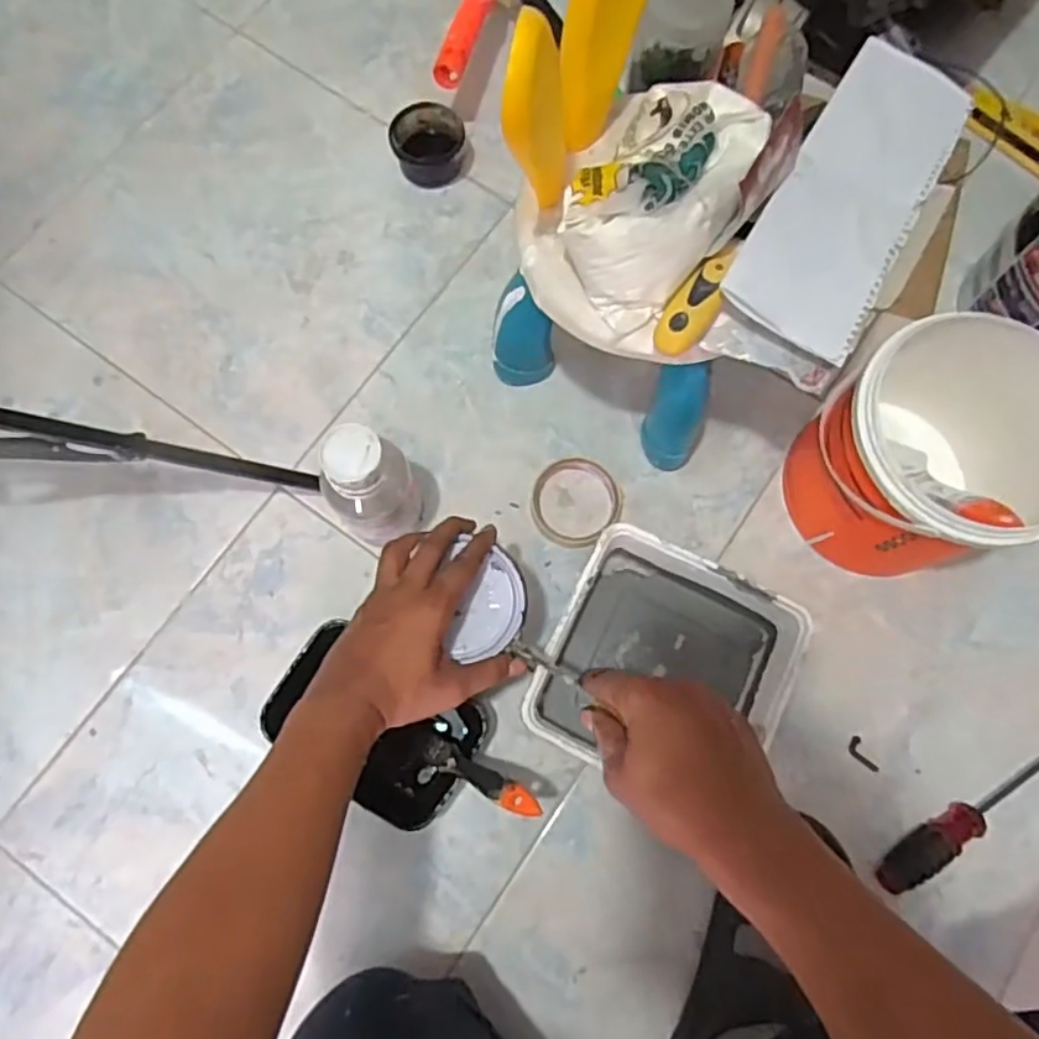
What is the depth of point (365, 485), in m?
0.598
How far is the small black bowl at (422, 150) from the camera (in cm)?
79.3
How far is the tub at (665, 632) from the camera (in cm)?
65.1
